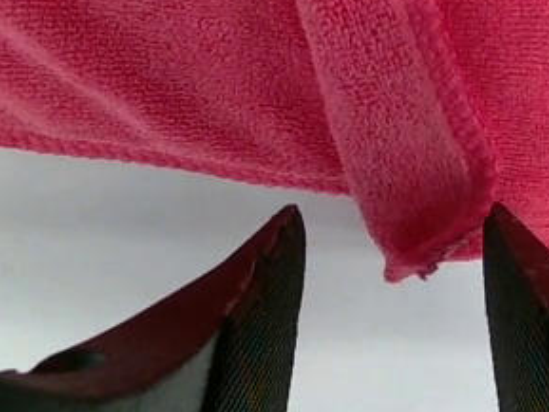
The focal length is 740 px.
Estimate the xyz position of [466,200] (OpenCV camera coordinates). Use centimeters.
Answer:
(4.1, -0.1, 15.3)

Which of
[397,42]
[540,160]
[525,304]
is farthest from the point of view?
[540,160]

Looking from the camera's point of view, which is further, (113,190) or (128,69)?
(113,190)

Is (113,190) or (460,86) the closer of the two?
(460,86)

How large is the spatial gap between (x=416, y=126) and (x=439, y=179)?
0.047 ft

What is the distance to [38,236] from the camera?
0.692 ft

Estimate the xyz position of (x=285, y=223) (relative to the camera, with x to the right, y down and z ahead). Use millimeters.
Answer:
(2, 3, 132)

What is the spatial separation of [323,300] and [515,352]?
0.102 metres

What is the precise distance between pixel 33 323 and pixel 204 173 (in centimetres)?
8.2

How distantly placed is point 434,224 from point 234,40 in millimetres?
59

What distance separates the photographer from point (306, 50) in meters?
0.153

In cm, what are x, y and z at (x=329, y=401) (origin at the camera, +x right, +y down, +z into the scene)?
(1.7, 5.8, 22.4)

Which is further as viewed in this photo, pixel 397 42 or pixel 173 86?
pixel 173 86

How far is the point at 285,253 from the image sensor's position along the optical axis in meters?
0.121

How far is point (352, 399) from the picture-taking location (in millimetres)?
220

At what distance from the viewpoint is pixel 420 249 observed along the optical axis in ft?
0.536

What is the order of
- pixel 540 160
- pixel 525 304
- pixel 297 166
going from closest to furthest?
pixel 525 304 → pixel 540 160 → pixel 297 166

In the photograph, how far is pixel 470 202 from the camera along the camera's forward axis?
0.153 m

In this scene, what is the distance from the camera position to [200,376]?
2.83 inches

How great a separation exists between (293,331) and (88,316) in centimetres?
11.0

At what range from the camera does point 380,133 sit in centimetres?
14.5

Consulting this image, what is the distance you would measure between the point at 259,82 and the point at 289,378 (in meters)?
0.067

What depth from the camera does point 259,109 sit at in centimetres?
16.7
